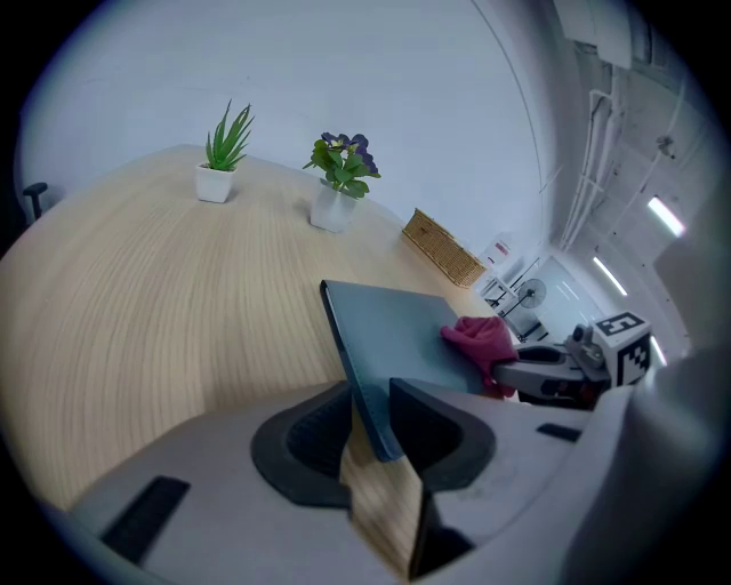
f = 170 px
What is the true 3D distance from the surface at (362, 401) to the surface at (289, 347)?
Around 6.2 centimetres
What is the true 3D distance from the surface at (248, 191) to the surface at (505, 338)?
Around 44.2 centimetres
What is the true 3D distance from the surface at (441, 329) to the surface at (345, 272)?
Around 14.0 centimetres
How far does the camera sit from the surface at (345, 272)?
Around 21.7 centimetres
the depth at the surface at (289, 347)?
Around 11.3 centimetres
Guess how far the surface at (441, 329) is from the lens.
Around 20.0 centimetres
